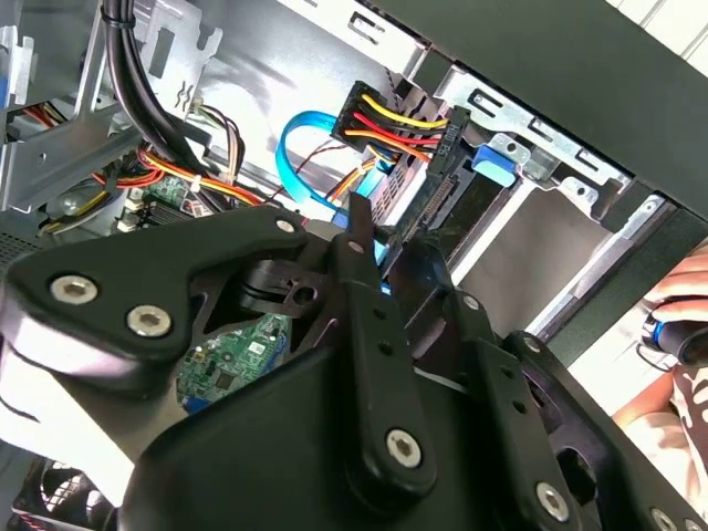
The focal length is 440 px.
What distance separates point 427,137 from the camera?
0.497 ft

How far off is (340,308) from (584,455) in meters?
0.063

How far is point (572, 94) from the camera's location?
143mm

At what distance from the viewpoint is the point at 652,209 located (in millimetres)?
167

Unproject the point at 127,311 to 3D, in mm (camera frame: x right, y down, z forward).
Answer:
(-34, 7, 67)

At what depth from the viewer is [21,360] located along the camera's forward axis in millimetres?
63

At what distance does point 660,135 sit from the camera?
0.488ft

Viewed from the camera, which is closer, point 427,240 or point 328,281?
point 328,281

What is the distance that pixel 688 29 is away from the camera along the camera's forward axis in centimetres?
28.5

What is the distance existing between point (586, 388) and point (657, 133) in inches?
14.65

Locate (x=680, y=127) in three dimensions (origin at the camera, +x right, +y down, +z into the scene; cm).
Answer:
(11.2, -4.6, 14.7)

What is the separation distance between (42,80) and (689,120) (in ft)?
1.021

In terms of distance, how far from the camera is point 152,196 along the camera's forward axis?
0.325 m

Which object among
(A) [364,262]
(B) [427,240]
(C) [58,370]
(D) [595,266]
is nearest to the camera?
(C) [58,370]

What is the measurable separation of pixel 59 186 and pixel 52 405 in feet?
0.605

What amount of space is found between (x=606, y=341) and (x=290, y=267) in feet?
1.341

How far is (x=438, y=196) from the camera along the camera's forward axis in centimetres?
18.6

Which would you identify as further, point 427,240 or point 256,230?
point 427,240

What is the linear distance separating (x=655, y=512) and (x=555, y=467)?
0.077 feet

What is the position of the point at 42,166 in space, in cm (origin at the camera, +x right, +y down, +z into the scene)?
(-14.1, -4.4, 19.6)

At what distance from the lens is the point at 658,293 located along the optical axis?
14.34 inches

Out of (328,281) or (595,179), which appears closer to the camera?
(328,281)

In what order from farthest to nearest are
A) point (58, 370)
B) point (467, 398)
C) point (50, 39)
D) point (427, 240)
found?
point (50, 39), point (427, 240), point (467, 398), point (58, 370)
